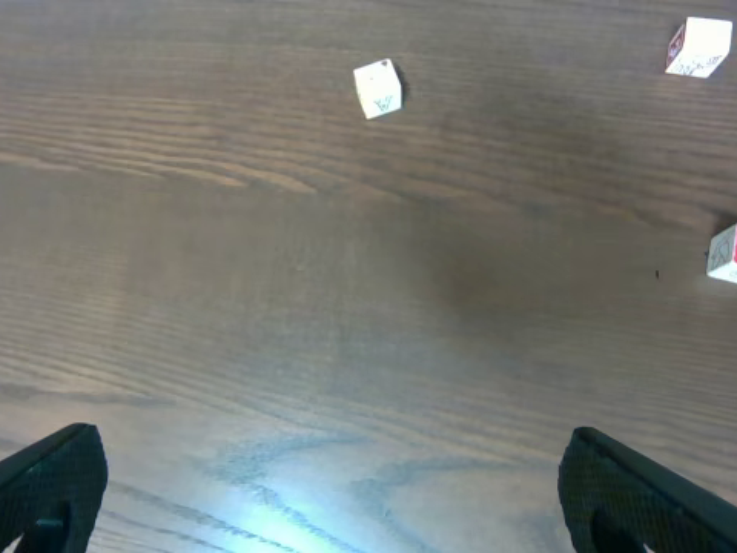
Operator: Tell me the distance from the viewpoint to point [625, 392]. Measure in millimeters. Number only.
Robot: 349
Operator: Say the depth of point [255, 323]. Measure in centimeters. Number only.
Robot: 37.7
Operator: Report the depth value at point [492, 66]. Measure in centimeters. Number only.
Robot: 42.6
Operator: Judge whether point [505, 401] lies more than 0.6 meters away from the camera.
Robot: No
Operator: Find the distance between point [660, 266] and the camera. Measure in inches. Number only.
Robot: 14.6
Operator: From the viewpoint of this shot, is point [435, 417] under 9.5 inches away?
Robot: No
